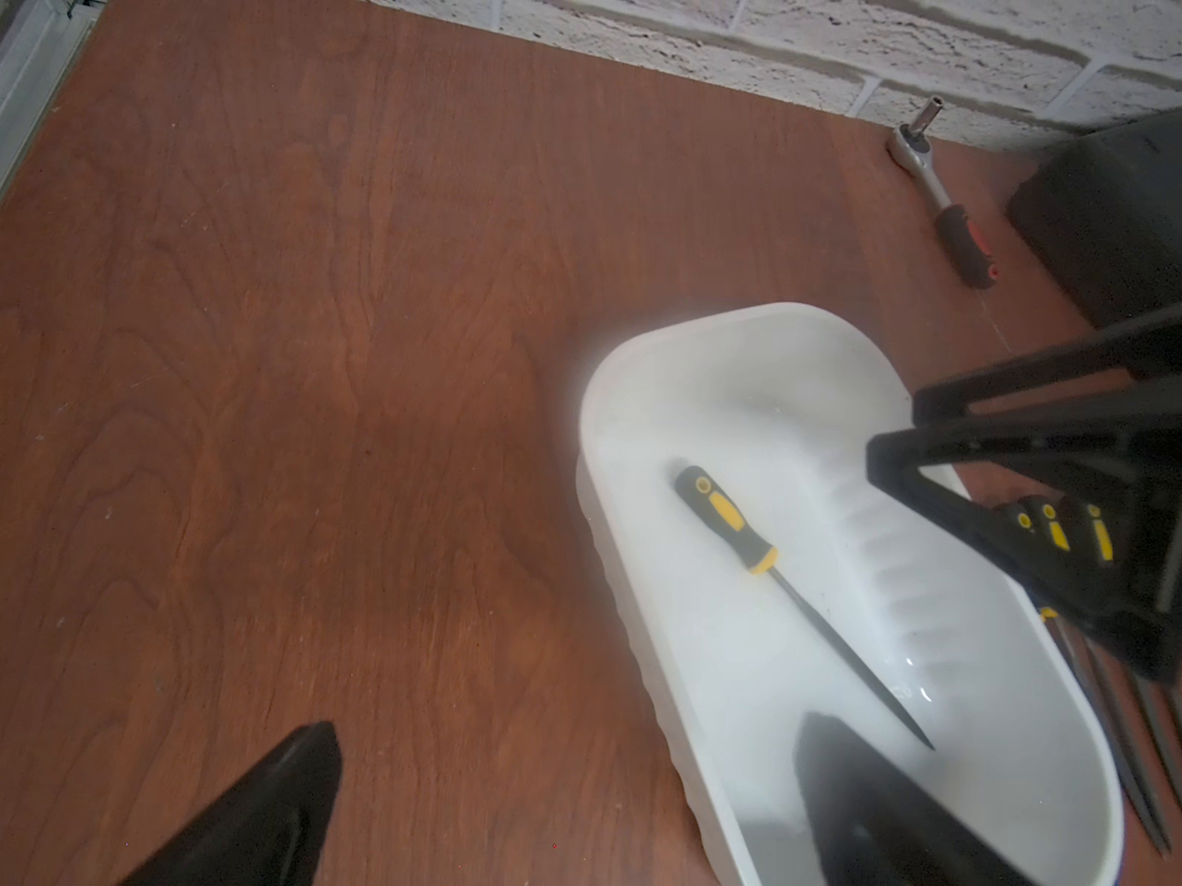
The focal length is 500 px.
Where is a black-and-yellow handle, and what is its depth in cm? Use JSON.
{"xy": [698, 490], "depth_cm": 26.8}
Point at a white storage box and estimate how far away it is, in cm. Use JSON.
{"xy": [757, 395], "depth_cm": 29.8}
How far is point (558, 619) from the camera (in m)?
0.237
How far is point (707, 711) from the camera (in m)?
0.234
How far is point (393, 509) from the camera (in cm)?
24.1
